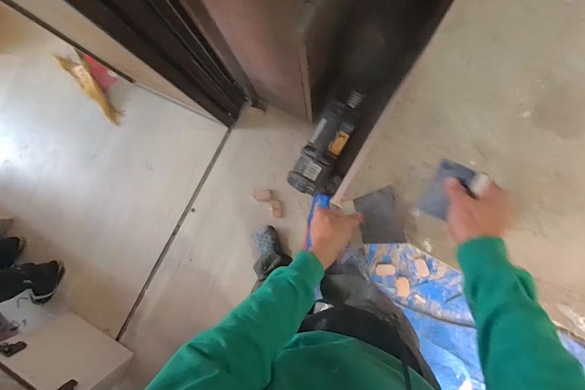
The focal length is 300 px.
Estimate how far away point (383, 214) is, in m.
0.565
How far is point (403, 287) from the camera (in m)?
1.236
